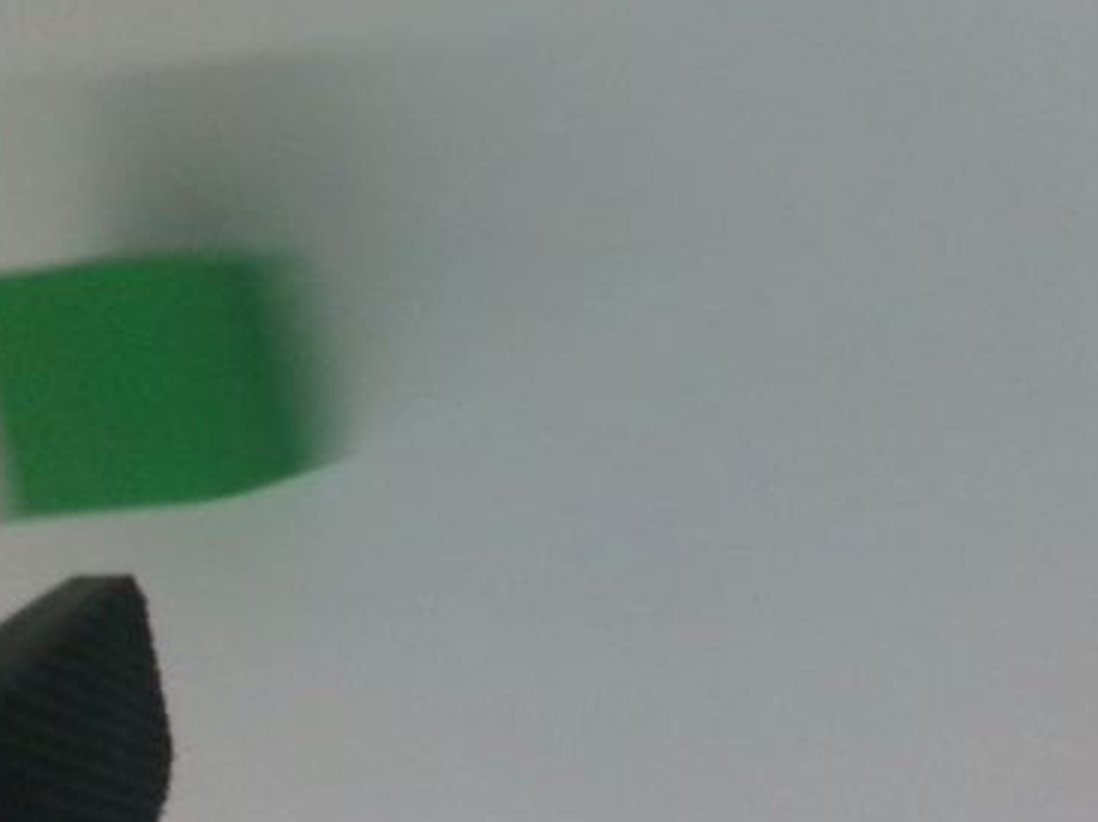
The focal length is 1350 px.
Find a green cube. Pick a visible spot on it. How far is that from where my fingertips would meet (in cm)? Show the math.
Where the fingertips would meet: pixel (687, 651), depth ≈ 11.9 cm
Green cube: pixel (139, 352), depth ≈ 25.4 cm
Forward = object depth − fingertip depth = 25.4 − 11.9 = 13.5 cm
Right of the fingertips ≈ -9.8 cm
Down from the fingertips ≈ -2.3 cm
Straight-line distance = √(forward² + right² + down²) = √(13.5² + (-9.8)² + (-2.3)²) = 16.8 cm
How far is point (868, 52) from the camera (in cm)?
27.9
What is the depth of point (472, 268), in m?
0.29
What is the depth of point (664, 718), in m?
0.29
